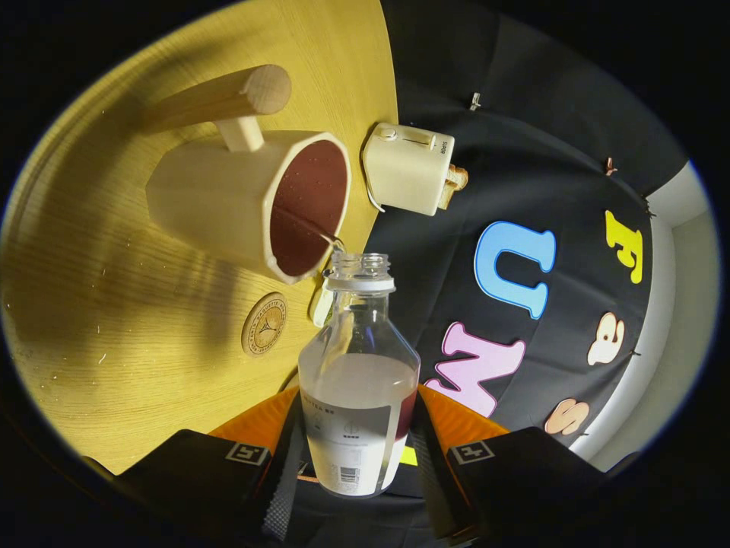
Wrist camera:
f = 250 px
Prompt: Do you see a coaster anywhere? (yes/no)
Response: Yes.

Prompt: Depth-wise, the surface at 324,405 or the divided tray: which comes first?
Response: I don't see the divided tray anywhere in the frame.

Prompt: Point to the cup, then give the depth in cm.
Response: 249,202, 9.2cm

